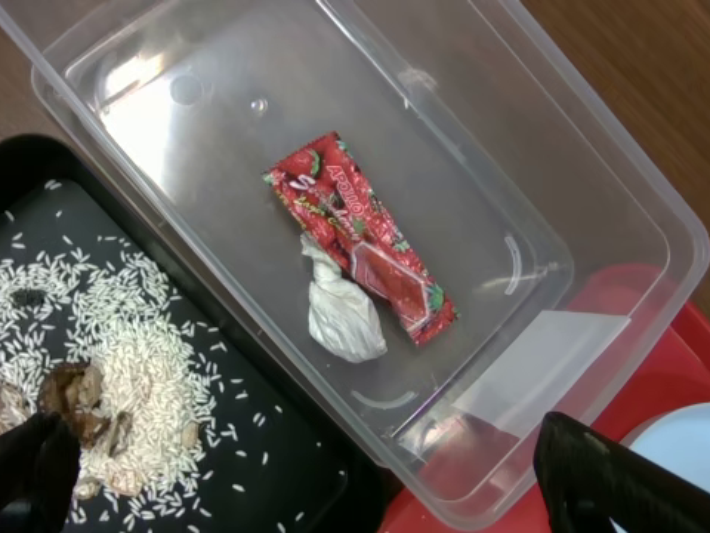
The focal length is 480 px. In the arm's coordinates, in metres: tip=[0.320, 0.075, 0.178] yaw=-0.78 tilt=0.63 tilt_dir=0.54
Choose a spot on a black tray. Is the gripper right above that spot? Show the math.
Black tray: at (337, 495)
Going straight down, the gripper lands at: (248, 373)
Offset right in the image ≈ 0.053 m
Offset up in the image ≈ -0.070 m
Image right, in the arm's axes = (cos(yaw), sin(yaw)) = (cos(-0.78), sin(-0.78)) = (0.711, -0.703)
Image up, in the arm's axes = (-sin(yaw), cos(yaw)) = (0.703, 0.711)
Move = offset right · image right + offset up · image up = 0.053 · (0.711, -0.703) + (-0.070) · (0.703, 0.711) = (-0.012, -0.087) m
Target = tip + move = (0.320, 0.075) + (-0.012, -0.087) = (0.308, -0.012) m
Length of the move = √((-0.012)² + (-0.087)²) = 0.088 m
Lined up (within 0.02 m)? 0.088 ≥ 0.02, so no
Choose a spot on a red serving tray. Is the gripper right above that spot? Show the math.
Red serving tray: at (692, 372)
Going straight down, the gripper lands at: (248, 373)
Offset right in the image ≈ 0.306 m
Offset up in the image ≈ -0.001 m
Image right, in the arm's axes = (cos(yaw), sin(yaw)) = (cos(-0.78), sin(-0.78)) = (0.711, -0.703)
Image up, in the arm's axes = (-sin(yaw), cos(yaw)) = (0.703, 0.711)
Move = offset right · image right + offset up · image up = 0.306 · (0.711, -0.703) + (-0.001) · (0.703, 0.711) = (0.217, -0.216) m
Target = tip + move = (0.320, 0.075) + (0.217, -0.216) = (0.537, -0.141) m
Length of the move = √(0.217² + (-0.216)²) = 0.306 m
Lined up (within 0.02 m)? 0.306 ≥ 0.02, so no
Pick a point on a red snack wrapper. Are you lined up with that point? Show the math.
Red snack wrapper: at (317, 179)
Going straight down, the gripper lands at: (248, 373)
Offset right in the image ≈ 0.036 m
Offset up in the image ≈ 0.112 m
Image right, in the arm's axes = (cos(yaw), sin(yaw)) = (cos(-0.78), sin(-0.78)) = (0.711, -0.703)
Image up, in the arm's axes = (-sin(yaw), cos(yaw)) = (0.703, 0.711)
Move = offset right · image right + offset up · image up = 0.036 · (0.711, -0.703) + 0.112 · (0.703, 0.711) = (0.104, 0.054) m
Target = tip + move = (0.320, 0.075) + (0.104, 0.054) = (0.424, 0.129) m
Length of the move = √(0.104² + 0.054²) = 0.117 m
Lined up (within 0.02 m)? 0.117 ≥ 0.02, so no
